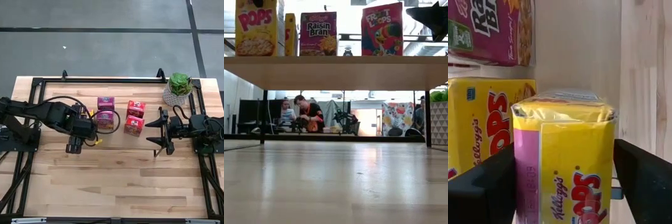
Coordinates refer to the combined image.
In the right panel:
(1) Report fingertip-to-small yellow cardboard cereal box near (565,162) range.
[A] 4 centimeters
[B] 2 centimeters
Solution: [A]
